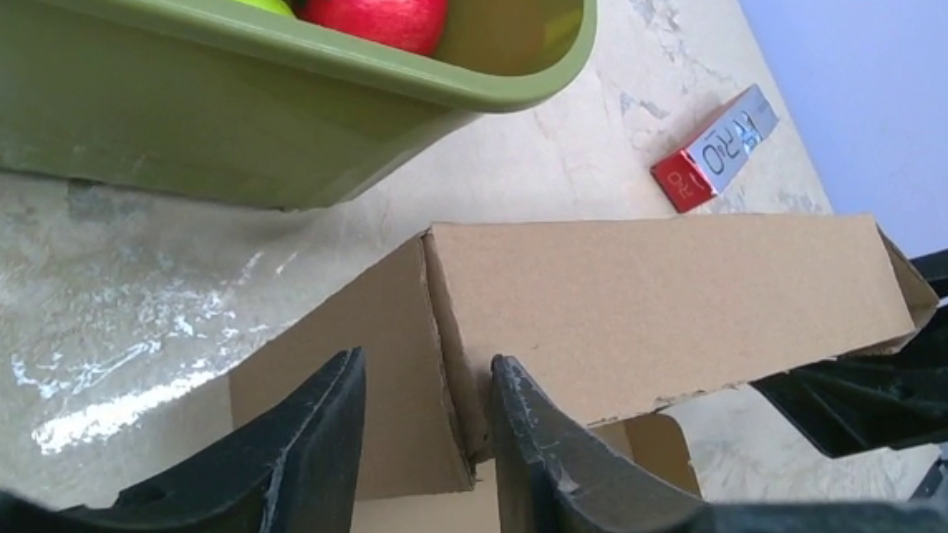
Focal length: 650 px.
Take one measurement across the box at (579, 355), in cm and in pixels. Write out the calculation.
Real size ≈ 30.8 cm
Edges: (242, 362), (895, 349)
Size in pixels = √((895 − 242)² + (362 − 349)²) = 653 px
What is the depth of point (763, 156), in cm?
69.3
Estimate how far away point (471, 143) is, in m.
0.439
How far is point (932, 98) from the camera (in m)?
0.710
